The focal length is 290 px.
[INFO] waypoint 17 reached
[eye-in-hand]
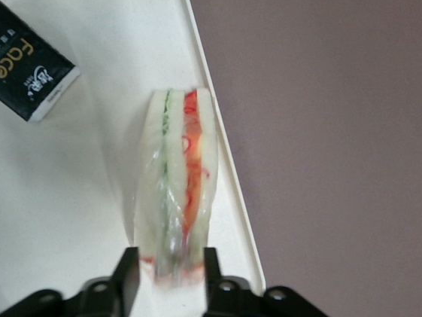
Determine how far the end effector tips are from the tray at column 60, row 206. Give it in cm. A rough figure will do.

13

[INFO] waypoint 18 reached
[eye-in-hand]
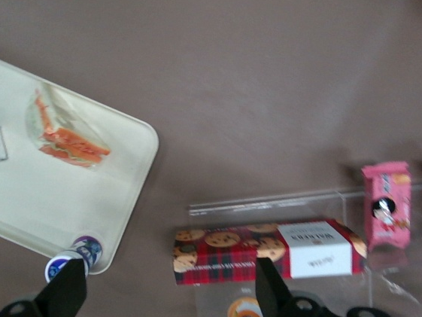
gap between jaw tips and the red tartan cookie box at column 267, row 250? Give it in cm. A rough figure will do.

23

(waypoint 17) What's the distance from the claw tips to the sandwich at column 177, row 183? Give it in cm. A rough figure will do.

4

